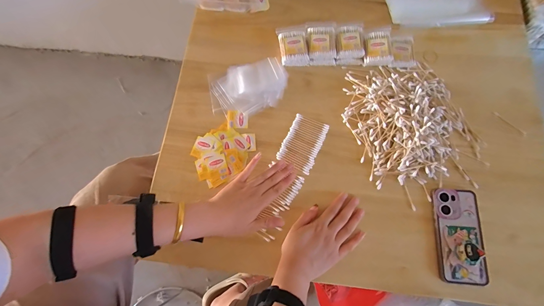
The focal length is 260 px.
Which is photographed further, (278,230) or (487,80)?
(487,80)

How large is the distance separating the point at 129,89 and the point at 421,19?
1116mm

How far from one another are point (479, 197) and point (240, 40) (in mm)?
594

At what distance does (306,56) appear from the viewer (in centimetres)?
54.7

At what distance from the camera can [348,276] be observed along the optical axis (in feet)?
1.47

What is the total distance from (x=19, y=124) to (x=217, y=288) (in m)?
1.12

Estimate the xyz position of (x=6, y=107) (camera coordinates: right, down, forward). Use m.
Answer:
(-1.205, -0.206, 1.163)

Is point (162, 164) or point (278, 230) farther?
point (162, 164)

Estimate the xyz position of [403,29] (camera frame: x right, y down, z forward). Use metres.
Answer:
(0.302, -0.283, 0.586)

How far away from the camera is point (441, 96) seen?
0.54 meters

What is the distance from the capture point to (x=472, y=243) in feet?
1.46

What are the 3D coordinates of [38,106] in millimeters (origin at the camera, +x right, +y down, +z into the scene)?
(-1086, -218, 1188)

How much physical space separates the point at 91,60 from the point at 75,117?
0.27 meters

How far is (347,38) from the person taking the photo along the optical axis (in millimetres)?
551

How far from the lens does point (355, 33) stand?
55.3 cm

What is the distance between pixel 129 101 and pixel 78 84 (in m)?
0.28

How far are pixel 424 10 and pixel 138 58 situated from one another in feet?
3.67

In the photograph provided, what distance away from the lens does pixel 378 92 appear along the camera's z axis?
51.1cm

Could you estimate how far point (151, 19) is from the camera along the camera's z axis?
5.122 feet

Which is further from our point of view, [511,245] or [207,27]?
[207,27]

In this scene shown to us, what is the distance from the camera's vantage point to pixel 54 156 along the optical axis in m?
1.07
